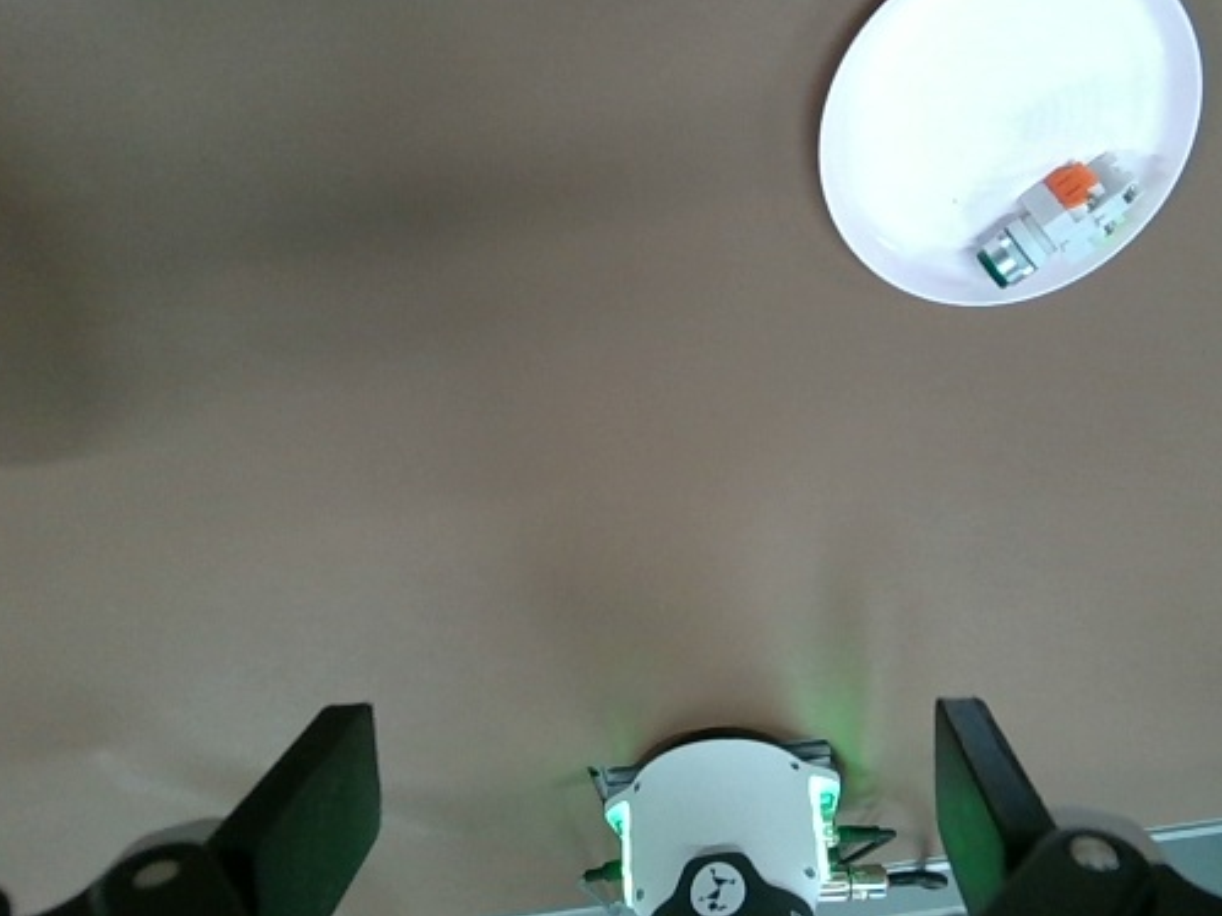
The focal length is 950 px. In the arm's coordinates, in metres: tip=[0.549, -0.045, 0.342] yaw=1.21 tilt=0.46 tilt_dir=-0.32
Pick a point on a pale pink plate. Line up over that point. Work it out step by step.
Pale pink plate: at (1007, 30)
Going straight down, the gripper lands at: (668, 104)
Gap right in the image ≈ 0.159 m
Gap up in the image ≈ 0.033 m
Image right, in the arm's axes = (cos(yaw), sin(yaw)) = (cos(1.21), sin(1.21)) = (0.353, 0.936)
Image up, in the arm's axes = (-sin(yaw), cos(yaw)) = (-0.936, 0.353)
Move = gap right × image right + gap up × image up = 0.159 × (0.353, 0.936) + 0.033 × (-0.936, 0.353) = (0.025, 0.160) m
Target = tip + move = (0.549, -0.045) + (0.025, 0.160) = (0.574, 0.115) m
Distance to move = √(0.025² + 0.160²) = 0.162 m
Already lined up (within 0.02 m)? 0.162 ≥ 0.02, so no
